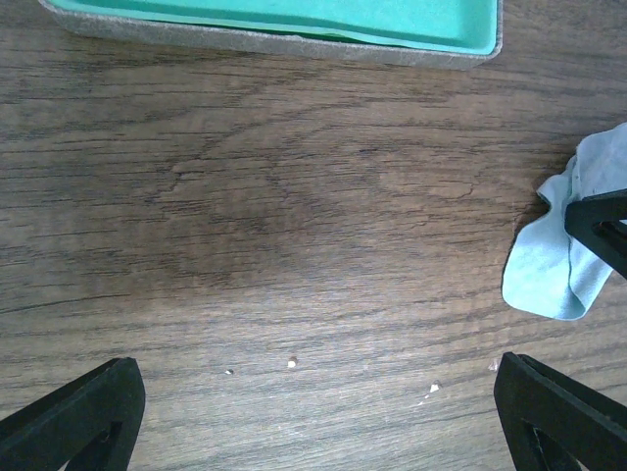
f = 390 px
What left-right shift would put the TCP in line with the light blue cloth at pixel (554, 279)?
11.8 centimeters to the right
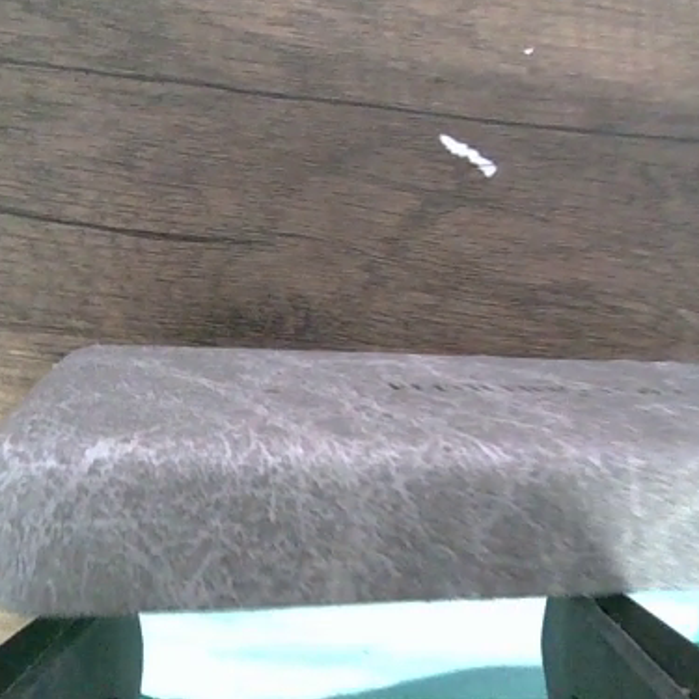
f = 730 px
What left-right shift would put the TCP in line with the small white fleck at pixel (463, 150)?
2.7 centimeters to the right
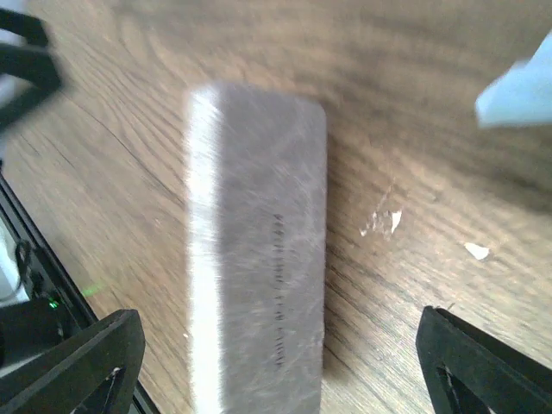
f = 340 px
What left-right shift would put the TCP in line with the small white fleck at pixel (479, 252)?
8.6 centimeters to the right
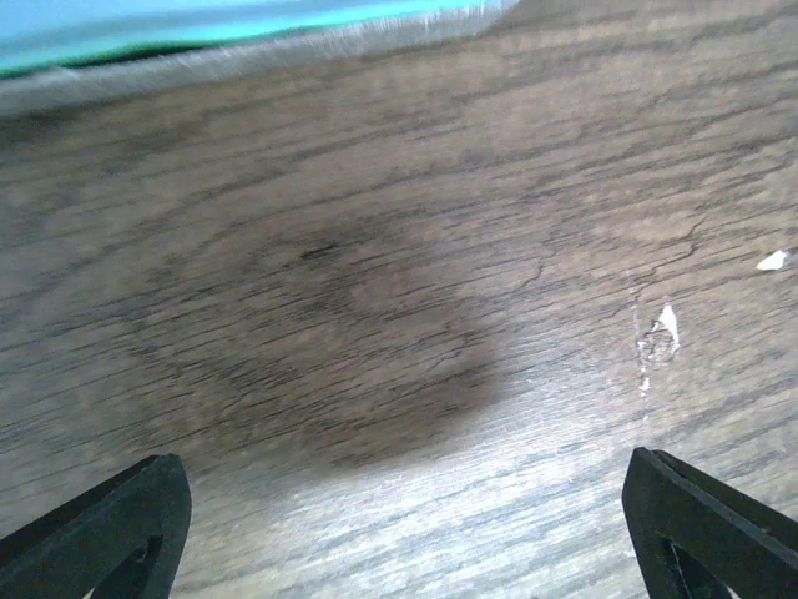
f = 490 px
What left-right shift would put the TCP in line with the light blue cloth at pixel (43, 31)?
6.6 centimeters to the left
